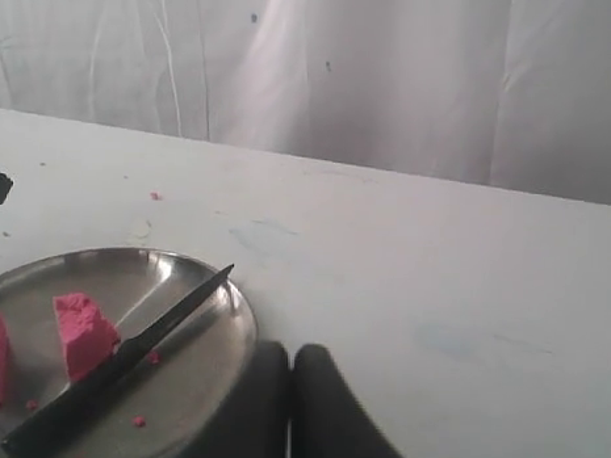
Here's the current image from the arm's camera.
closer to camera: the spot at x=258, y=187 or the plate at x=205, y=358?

the plate at x=205, y=358

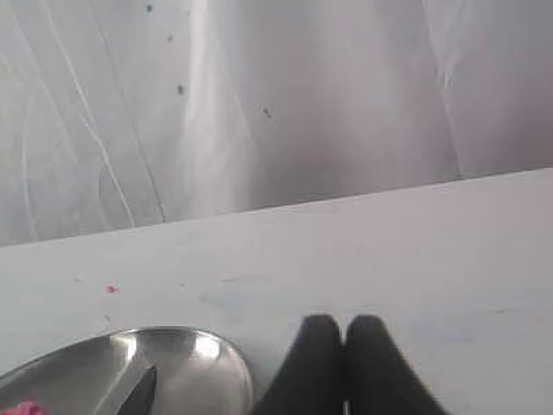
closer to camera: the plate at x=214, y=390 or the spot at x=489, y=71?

the plate at x=214, y=390

